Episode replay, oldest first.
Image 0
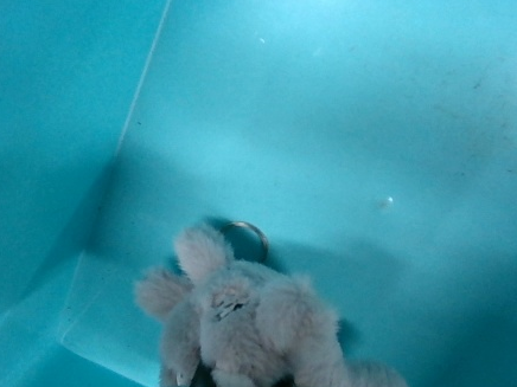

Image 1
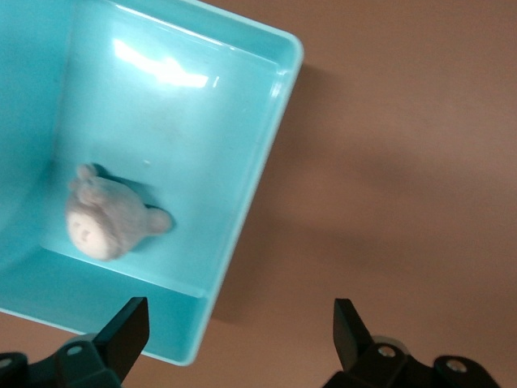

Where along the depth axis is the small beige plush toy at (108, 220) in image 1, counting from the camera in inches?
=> That's 12 inches.
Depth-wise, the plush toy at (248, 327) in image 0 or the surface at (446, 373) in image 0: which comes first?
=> The nearer one is the plush toy at (248, 327) in image 0.
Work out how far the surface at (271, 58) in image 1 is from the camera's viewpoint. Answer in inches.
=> Looks like 13 inches.
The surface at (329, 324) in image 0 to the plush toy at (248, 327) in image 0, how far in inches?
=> It's about 1 inch.
